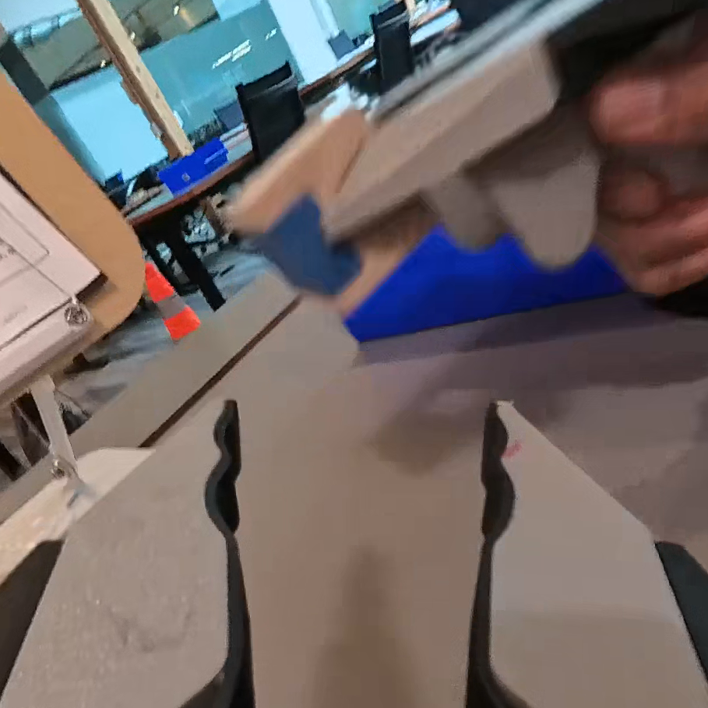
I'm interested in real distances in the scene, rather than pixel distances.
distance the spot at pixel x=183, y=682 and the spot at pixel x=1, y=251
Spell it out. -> thirty-six centimetres
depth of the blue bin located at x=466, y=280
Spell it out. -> forty centimetres
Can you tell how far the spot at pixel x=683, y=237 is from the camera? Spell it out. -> twenty-one centimetres
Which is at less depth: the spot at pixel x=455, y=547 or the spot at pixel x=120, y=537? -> the spot at pixel x=120, y=537
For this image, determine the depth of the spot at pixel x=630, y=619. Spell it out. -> seven centimetres
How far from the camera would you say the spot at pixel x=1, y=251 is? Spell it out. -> thirty-seven centimetres
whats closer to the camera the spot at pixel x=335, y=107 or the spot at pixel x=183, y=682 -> the spot at pixel x=183, y=682
